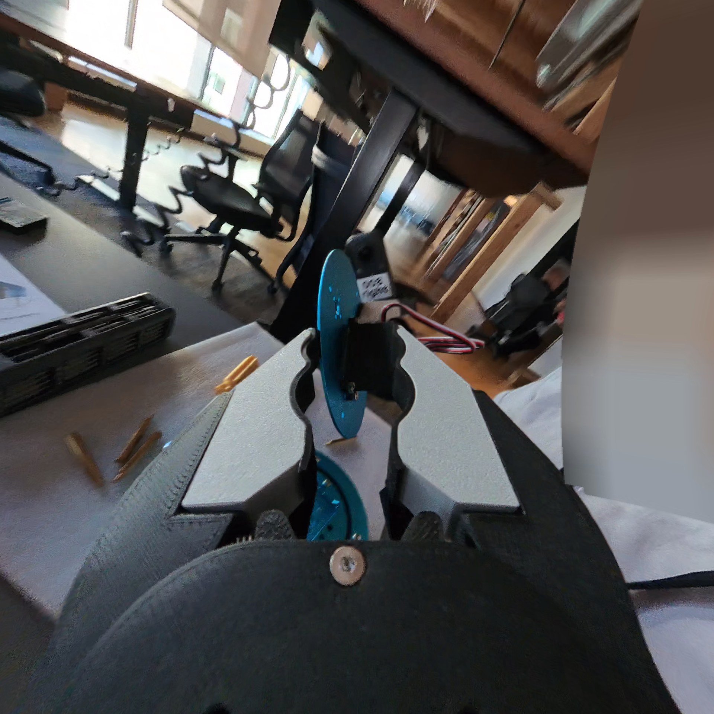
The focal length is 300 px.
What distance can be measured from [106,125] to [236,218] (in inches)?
97.12

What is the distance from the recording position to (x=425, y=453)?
0.074m

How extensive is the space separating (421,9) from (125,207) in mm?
2044

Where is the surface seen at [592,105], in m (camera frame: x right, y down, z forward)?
(2.894, -3.095, 3.679)

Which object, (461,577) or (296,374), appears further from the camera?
(296,374)

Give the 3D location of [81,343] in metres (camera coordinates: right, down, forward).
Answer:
(-0.215, -0.011, 0.234)

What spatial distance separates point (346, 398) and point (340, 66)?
867mm

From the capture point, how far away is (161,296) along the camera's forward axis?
0.381 metres

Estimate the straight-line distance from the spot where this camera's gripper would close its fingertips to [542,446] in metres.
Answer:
0.252

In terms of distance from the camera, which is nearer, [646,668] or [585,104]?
[646,668]

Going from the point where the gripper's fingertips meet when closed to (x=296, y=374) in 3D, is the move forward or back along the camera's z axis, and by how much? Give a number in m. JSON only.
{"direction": "back", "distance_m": 0.051}

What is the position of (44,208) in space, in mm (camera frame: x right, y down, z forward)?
(-409, -194, 391)

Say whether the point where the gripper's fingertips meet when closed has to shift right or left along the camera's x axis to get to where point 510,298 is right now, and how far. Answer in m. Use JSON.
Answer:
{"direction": "right", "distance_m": 1.980}

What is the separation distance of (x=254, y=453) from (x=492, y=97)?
0.669m

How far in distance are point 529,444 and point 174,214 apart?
8.811 ft

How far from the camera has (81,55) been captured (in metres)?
0.953

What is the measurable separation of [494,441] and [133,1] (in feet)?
16.544

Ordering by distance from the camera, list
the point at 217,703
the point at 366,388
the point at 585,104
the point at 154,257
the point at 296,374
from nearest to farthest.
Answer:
the point at 217,703, the point at 296,374, the point at 366,388, the point at 154,257, the point at 585,104

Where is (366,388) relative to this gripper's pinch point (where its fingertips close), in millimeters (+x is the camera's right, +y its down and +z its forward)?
(6, 31, 0)

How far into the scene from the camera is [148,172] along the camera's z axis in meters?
2.465

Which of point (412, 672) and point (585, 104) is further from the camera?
point (585, 104)

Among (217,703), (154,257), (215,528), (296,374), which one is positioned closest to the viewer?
(217,703)

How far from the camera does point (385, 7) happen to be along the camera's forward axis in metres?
0.478

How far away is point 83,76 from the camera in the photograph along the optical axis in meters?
1.073

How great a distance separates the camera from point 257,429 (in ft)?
0.264

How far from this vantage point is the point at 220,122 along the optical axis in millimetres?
4499

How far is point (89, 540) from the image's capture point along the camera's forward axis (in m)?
0.181
